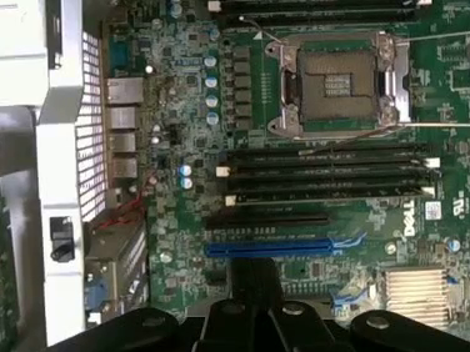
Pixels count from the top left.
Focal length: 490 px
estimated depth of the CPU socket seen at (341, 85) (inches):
13.9
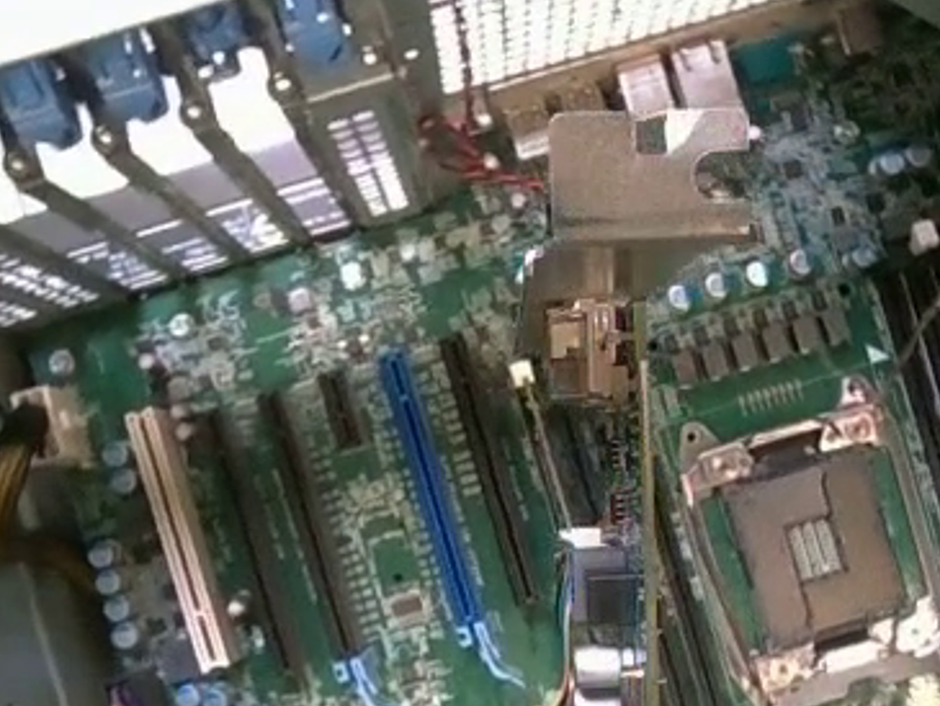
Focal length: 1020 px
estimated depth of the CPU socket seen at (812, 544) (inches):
13.2
